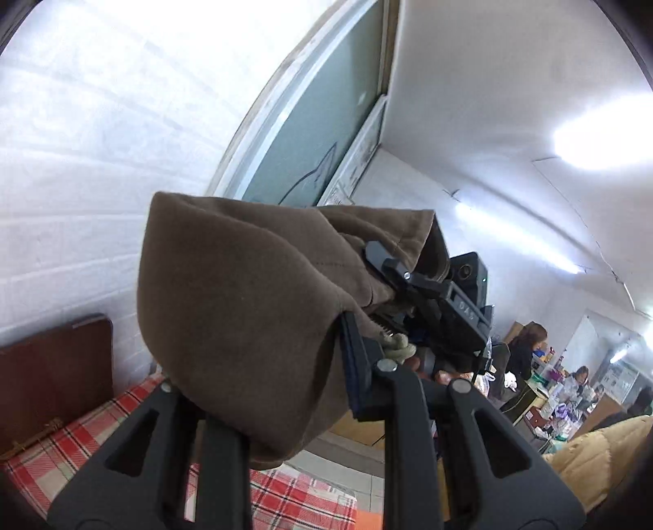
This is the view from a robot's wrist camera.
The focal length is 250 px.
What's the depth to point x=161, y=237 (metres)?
0.078 metres
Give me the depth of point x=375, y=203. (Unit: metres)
2.534 metres
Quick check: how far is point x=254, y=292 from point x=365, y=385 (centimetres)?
4.9 centimetres
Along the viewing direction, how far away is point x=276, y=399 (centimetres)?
7.9 centimetres
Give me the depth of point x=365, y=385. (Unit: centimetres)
7.3 centimetres
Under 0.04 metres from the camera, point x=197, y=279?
no
